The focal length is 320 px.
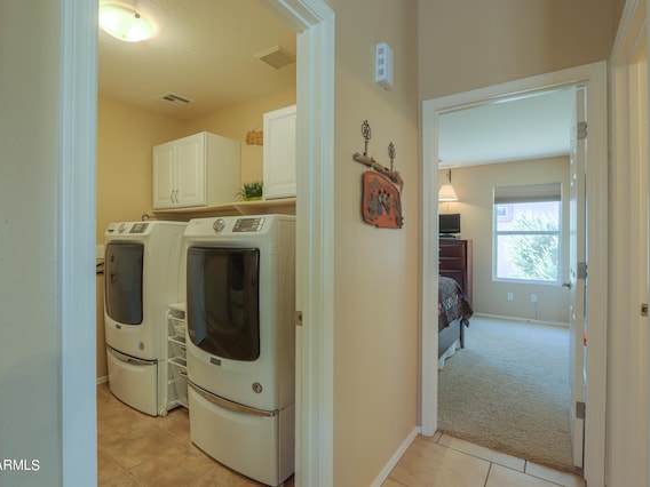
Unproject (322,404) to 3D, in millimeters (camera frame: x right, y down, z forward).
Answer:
(-11, 614, 1239)

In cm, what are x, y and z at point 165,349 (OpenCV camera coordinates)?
(-117, 77, 237)

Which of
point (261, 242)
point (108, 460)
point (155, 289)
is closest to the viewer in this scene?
point (261, 242)

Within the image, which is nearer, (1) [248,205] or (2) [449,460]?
(2) [449,460]

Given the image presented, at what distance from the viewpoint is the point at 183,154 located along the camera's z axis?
297cm

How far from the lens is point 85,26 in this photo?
1.92 feet

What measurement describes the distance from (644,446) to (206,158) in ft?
10.7

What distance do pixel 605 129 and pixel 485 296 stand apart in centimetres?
428

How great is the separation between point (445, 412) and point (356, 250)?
167 centimetres

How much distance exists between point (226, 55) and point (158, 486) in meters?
2.67

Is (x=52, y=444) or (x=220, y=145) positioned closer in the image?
(x=52, y=444)

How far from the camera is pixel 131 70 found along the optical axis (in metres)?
2.47

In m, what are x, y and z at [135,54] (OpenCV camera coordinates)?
(-1.32, -1.32, 2.26)

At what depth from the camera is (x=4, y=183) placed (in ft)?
1.65

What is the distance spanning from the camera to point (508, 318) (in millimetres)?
5175

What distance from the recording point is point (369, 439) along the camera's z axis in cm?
158

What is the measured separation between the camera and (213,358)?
173 cm

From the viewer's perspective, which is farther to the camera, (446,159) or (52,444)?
(446,159)

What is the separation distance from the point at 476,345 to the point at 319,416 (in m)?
3.29

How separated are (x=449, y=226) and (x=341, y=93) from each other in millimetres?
4639

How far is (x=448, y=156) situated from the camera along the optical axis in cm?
501

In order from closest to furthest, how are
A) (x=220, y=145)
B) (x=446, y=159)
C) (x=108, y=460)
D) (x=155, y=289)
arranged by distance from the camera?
(x=108, y=460) < (x=155, y=289) < (x=220, y=145) < (x=446, y=159)

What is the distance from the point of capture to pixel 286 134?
2.35 m
